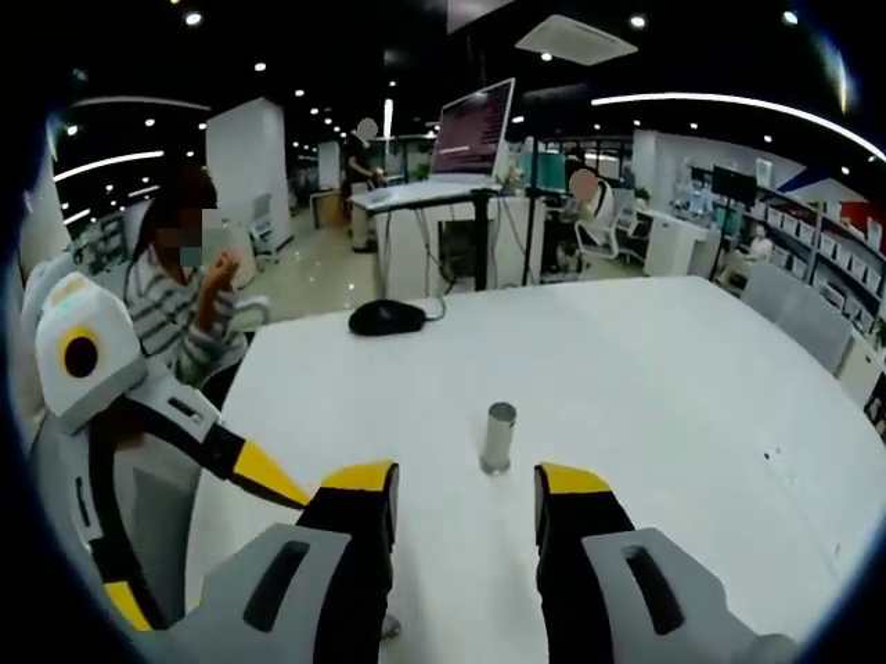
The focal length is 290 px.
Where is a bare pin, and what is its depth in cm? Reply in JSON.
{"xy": [497, 437], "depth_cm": 19.3}
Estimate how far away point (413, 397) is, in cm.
29.1
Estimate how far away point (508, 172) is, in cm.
209.2
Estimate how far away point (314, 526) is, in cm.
6.3
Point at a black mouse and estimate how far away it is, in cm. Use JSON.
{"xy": [389, 316], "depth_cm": 38.9}
